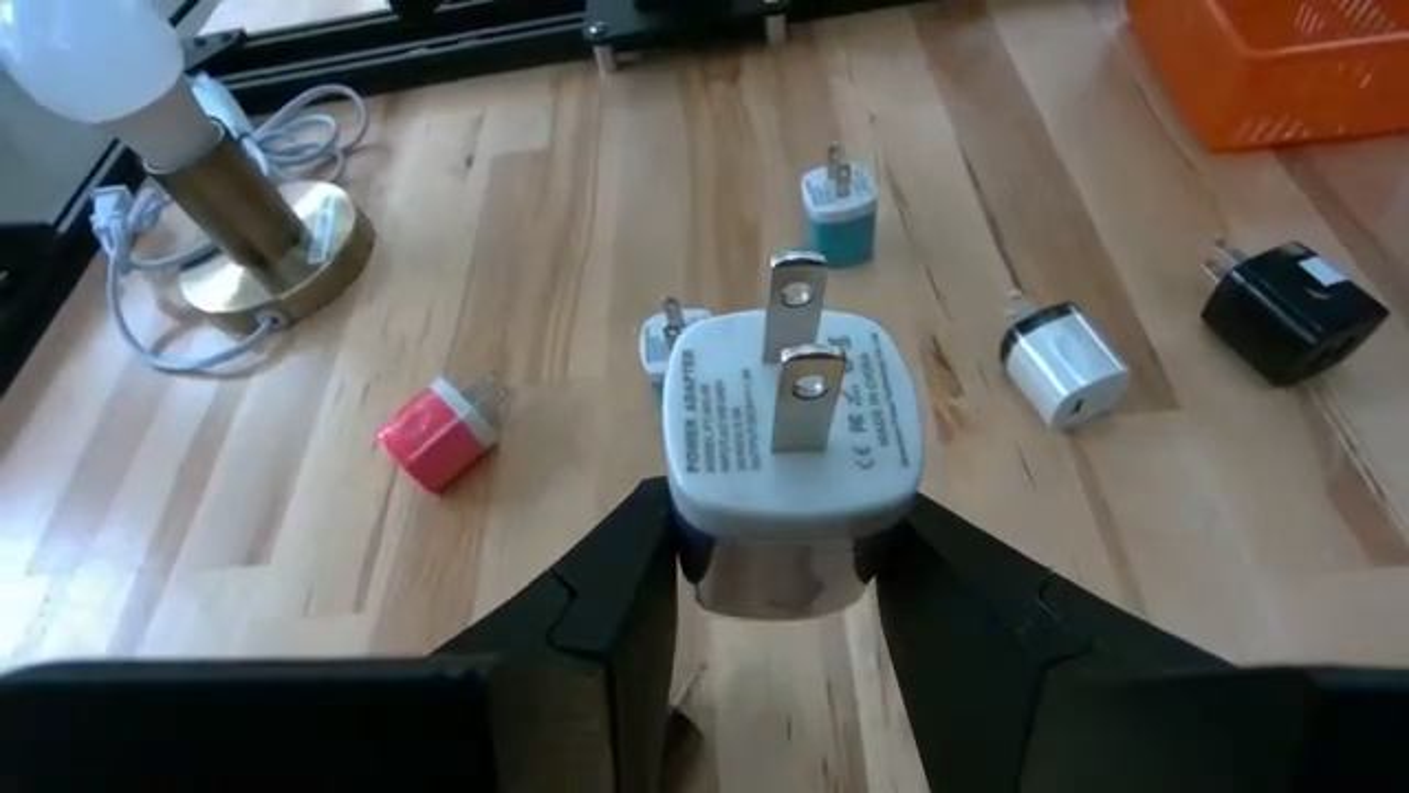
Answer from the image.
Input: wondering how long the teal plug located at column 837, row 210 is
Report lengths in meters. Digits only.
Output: 0.05
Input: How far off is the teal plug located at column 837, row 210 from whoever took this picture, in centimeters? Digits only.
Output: 30
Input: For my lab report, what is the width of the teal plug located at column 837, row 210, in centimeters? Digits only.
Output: 3
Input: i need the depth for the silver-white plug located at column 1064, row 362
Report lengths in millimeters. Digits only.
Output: 245
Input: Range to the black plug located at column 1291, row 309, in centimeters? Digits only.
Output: 24
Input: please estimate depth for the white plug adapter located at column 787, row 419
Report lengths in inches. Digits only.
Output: 3
